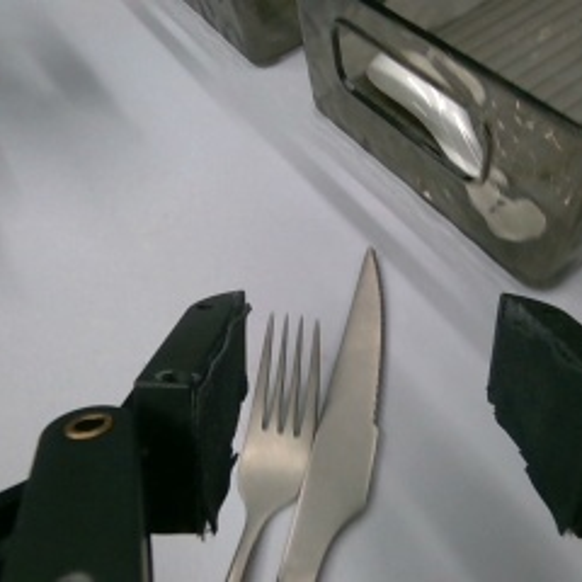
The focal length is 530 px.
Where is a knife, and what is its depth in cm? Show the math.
Position in the image: (338, 481)
Edge pixels: (323, 415), (377, 429)
Size in the image = sqrt((377 - 323)**2 + (429 - 415)**2) = 56 px
Real size ~ 1.9 cm
Depth = focal length * real size / size in the image = 530 * 1.9 / 56 = 18.0 cm
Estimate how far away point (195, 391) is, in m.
0.069
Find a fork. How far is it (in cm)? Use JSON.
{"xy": [284, 425], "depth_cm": 18.1}
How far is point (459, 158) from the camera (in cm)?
18.2
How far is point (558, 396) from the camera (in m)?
0.077
